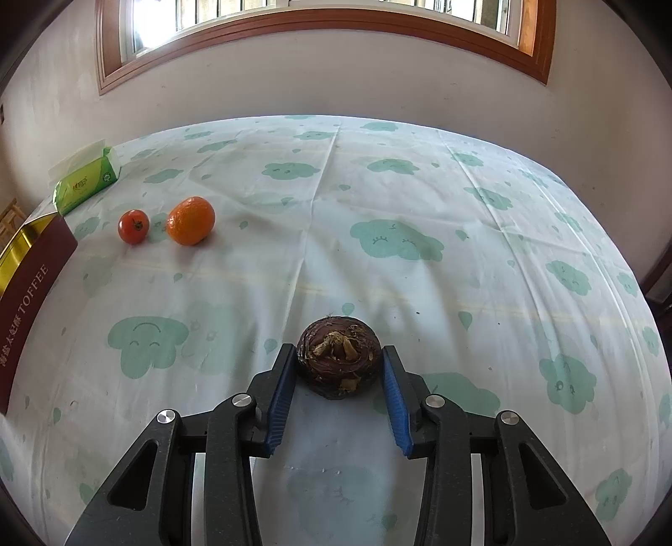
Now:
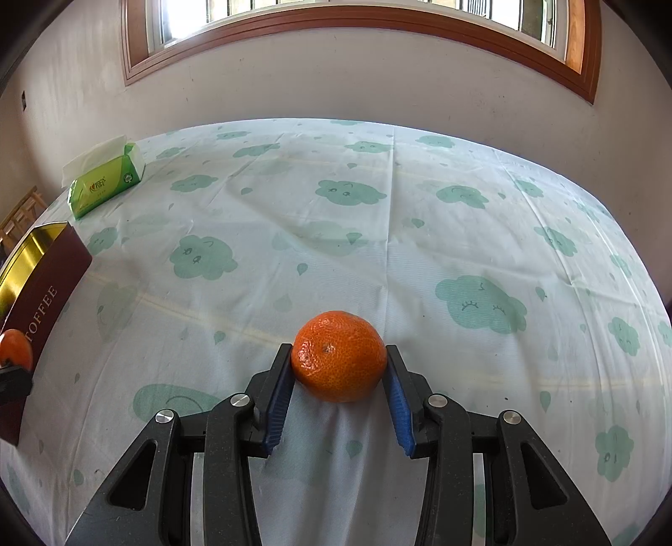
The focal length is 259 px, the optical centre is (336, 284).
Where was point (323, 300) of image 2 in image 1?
[256, 244]
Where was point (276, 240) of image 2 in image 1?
[226, 208]
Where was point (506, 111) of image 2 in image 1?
[458, 97]
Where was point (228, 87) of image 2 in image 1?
[196, 91]
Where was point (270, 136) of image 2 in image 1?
[230, 133]
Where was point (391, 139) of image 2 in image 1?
[337, 127]
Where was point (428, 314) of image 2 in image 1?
[341, 248]
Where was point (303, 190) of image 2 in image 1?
[252, 171]
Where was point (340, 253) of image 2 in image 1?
[275, 212]
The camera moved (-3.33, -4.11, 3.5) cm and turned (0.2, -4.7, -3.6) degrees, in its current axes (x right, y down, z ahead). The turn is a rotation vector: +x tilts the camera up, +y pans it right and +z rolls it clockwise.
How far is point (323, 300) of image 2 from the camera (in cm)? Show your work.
In image 1: (256, 244)
Lens distortion: small
Corrected for the turn = (256, 244) rotated by (-0.2, 4.7, 3.6) degrees = (281, 242)
Shift in y = 242 - 300 = -58 px
Pixels from centre = 242 - 284 = -42 px
Depth = (focal length * move down - pixels from centre * move ahead) / shift = (259 * (-4.11) - (-42) * 3.5) / (-58) = (-1064.49 - (-147)) / (-58) = -917.49 / (-58) = 15.8 cm
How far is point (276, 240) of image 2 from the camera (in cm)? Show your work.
In image 1: (226, 208)
Lens distortion: too large to triangulate
Estimated depth ~ 18.5 cm
